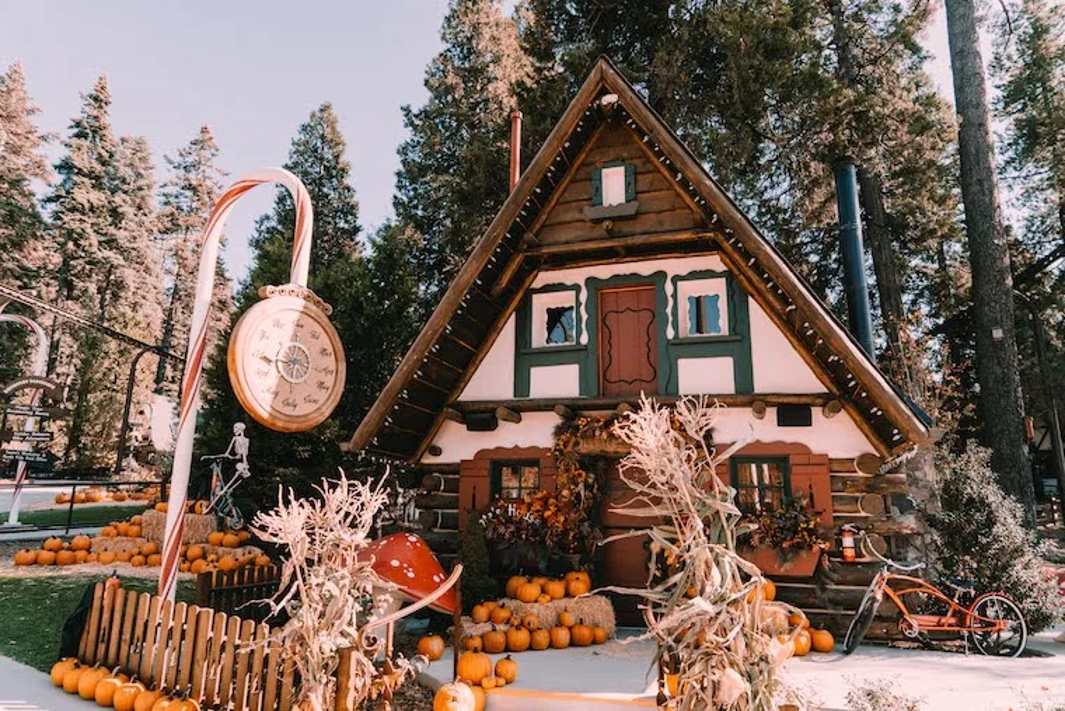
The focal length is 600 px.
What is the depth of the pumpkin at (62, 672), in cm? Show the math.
Edge pixels: (74, 658), (54, 685)
True span ≈ 32.9 cm
Span in the image = sqrt((74 - 54)^2 + (685 - 658)^2) = 34 px
Depth = focal length * true span / span in the image = 600 * 32.9 / 34 = 580.6 cm
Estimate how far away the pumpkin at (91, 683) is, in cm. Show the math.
Edge pixels: (104, 667), (85, 699)
True span ≈ 34.3 cm
Span in the image = sqrt((104 - 85)^2 + (699 - 667)^2) = 37 px
Depth = focal length * true span / span in the image = 600 * 34.3 / 37 = 556.2 cm
